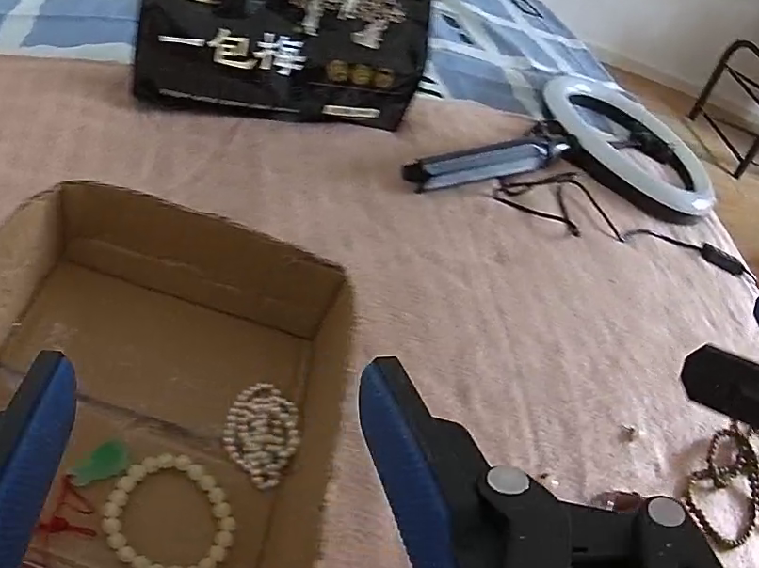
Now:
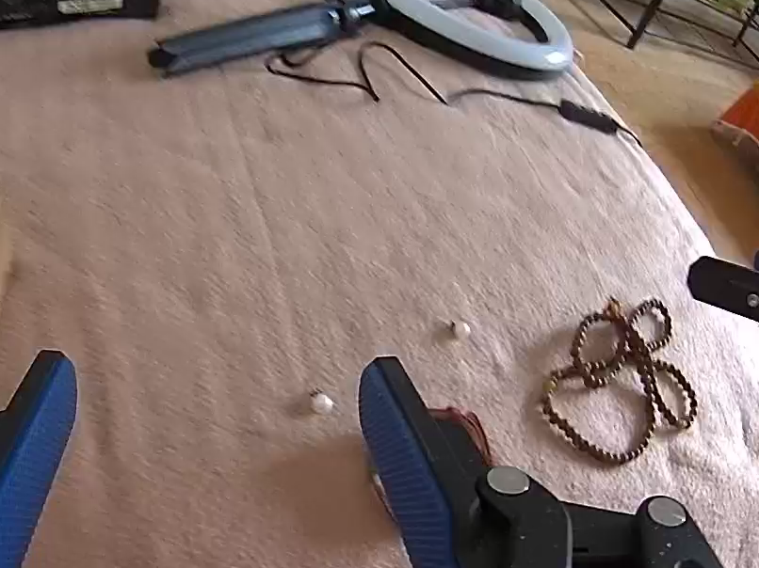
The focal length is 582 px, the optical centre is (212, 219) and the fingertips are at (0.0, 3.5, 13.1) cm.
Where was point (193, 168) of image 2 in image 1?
[451, 281]
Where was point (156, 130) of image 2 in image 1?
[417, 241]
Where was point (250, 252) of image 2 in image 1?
[497, 358]
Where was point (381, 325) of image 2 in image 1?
[586, 426]
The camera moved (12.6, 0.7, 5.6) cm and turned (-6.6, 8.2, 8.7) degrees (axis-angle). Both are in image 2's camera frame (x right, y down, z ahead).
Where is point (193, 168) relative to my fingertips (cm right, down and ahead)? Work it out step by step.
In image 1: (451, 281)
Lens distortion: too large to triangulate
Depth ≈ 35.5 cm
Right of the camera = (x - centre x) * depth / focal length = (193 - 212) * 35.5 / 582 = -1.2 cm
Down from the camera = (y - centre y) * depth / focal length = (168 - 219) * 35.5 / 582 = -3.1 cm
From the fingertips = (right, down, depth) - fingertips = (-1.2, -3.1, 35.5) - (0.0, 3.5, 13.1) = (-1.2, -6.6, 22.4) cm
Between the fingers? no
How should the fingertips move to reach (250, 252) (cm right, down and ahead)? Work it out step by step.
In image 1: (497, 358)
Lens distortion: too large to triangulate
Depth ≈ 32.0 cm
Right of the camera = (x - centre x) * depth / focal length = (250 - 212) * 32.0 / 582 = 2.1 cm
Down from the camera = (y - centre y) * depth / focal length = (252 - 219) * 32.0 / 582 = 1.8 cm
From the fingertips = (right, down, depth) - fingertips = (2.1, 1.8, 32.0) - (0.0, 3.5, 13.1) = (2.1, -1.7, 18.9) cm
Between the fingers? no
